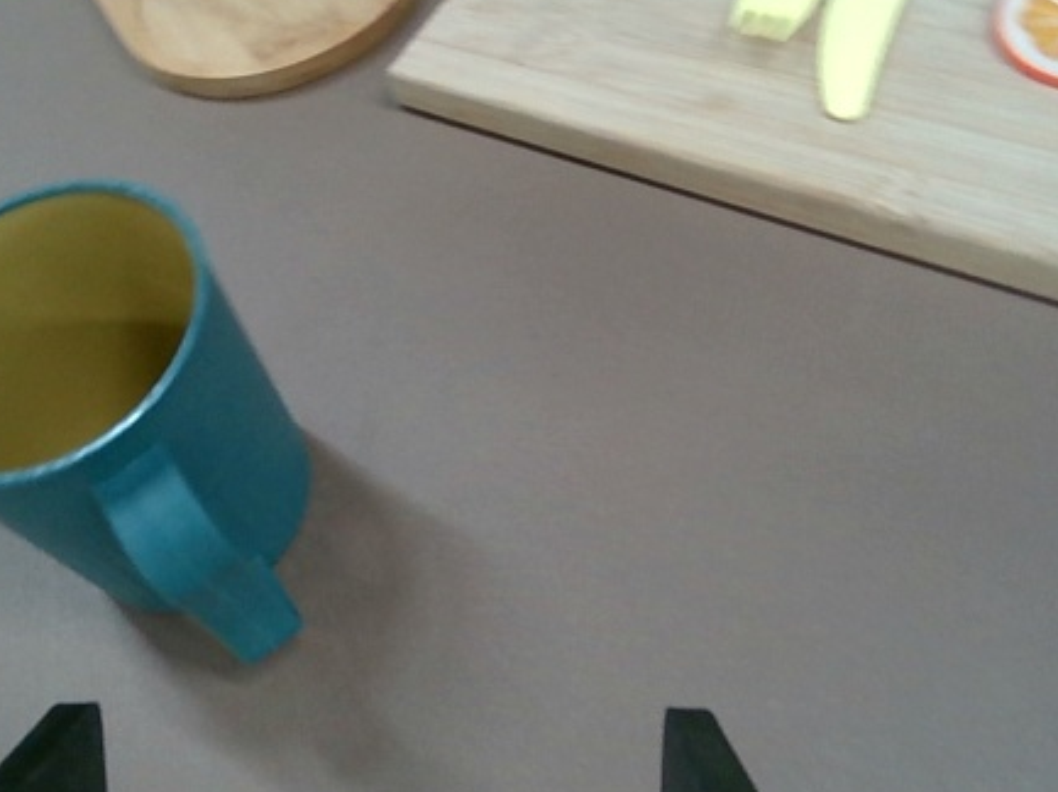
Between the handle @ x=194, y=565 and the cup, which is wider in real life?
the cup
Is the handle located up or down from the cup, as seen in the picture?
down
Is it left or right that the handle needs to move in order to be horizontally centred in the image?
right
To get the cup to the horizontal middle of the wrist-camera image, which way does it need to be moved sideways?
right
